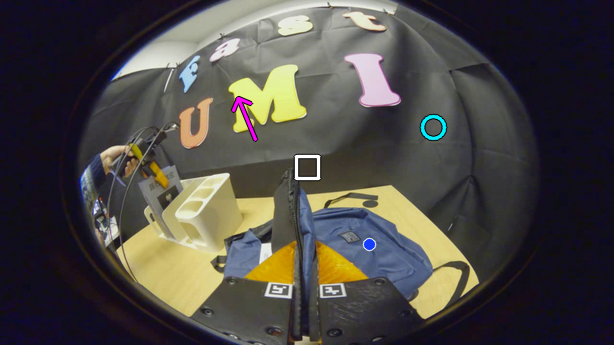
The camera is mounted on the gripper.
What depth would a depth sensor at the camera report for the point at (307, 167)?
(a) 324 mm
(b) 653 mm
(b) 653 mm
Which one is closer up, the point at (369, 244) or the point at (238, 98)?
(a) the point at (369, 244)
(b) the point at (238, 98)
(a) the point at (369, 244)
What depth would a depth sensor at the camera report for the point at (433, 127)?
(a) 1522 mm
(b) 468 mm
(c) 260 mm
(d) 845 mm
(b) 468 mm
